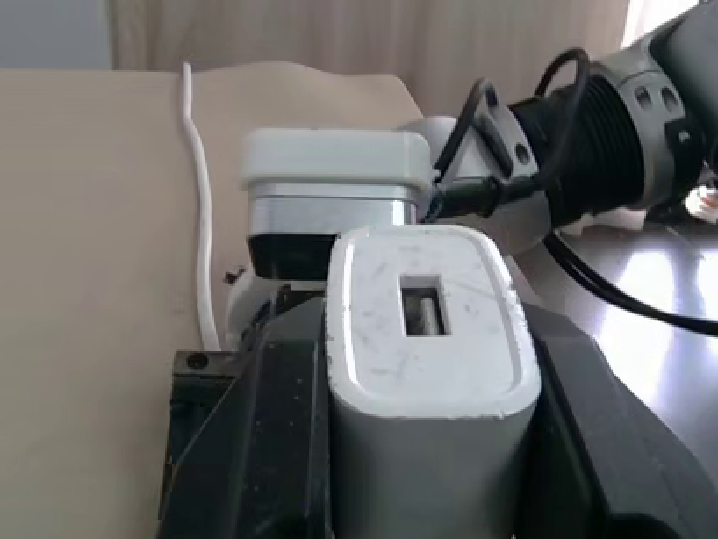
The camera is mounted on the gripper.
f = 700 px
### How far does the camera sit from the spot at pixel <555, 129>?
0.274m

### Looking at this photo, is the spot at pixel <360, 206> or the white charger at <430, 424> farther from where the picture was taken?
the spot at pixel <360, 206>

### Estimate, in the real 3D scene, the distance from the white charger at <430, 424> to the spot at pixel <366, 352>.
0.011m

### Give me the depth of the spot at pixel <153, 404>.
0.264m

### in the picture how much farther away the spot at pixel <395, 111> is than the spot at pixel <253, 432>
0.537m

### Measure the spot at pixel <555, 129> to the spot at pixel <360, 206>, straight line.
0.142m

